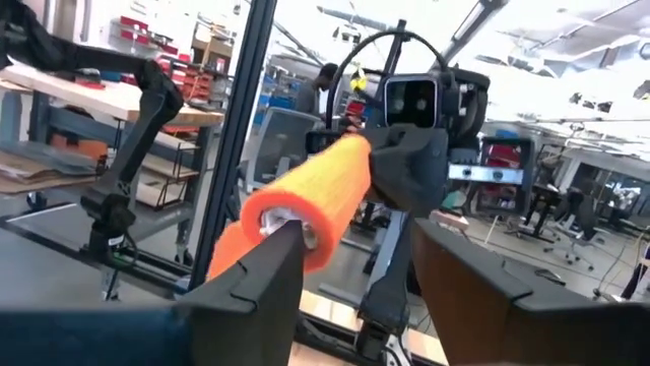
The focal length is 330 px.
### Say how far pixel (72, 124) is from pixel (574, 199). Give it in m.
5.63

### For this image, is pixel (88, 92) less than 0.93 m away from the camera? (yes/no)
No.

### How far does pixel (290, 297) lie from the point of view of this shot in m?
0.09

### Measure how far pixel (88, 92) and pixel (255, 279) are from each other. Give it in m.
1.71

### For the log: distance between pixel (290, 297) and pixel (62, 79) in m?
1.94

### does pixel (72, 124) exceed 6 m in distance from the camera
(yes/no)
No.

